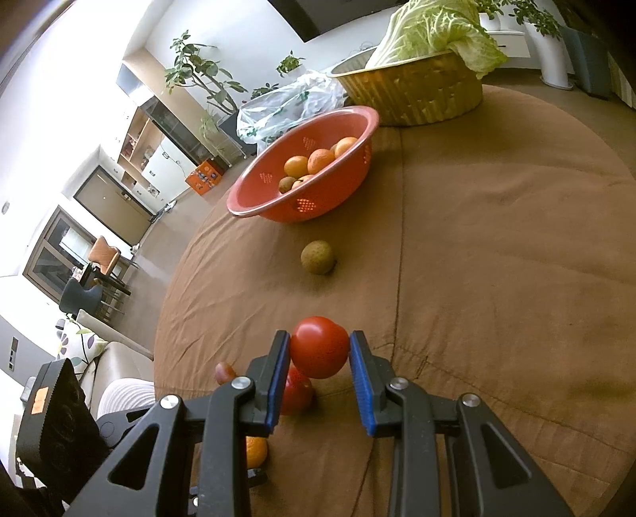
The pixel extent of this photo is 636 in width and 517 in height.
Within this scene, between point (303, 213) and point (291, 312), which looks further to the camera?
point (303, 213)

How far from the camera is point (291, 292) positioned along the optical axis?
208 millimetres

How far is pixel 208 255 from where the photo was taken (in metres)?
0.351

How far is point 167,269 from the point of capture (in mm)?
2252

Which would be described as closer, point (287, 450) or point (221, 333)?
point (287, 450)

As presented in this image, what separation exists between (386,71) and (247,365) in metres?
0.330

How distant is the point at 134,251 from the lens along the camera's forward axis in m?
3.874

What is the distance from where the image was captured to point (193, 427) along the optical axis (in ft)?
0.209

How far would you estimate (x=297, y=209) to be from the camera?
0.217 m

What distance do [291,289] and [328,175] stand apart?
0.329 ft

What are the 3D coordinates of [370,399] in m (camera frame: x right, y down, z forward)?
(0.017, 0.042, 0.073)

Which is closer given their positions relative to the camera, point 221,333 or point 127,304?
point 221,333

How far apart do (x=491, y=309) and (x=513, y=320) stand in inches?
0.61

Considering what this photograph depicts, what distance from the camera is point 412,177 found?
20.8cm

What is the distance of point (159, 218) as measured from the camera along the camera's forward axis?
4.023 metres

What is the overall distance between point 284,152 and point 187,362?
300 mm

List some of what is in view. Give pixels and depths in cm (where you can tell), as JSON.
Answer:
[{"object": "gold basket", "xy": [418, 88], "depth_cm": 20.3}, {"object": "red tomato", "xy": [318, 346], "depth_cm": 11.1}, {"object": "plastic bag", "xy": [286, 104], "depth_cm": 29.1}, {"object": "cabbage", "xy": [434, 28]}]

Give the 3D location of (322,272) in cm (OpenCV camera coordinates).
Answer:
(0.3, -0.2, 19.2)
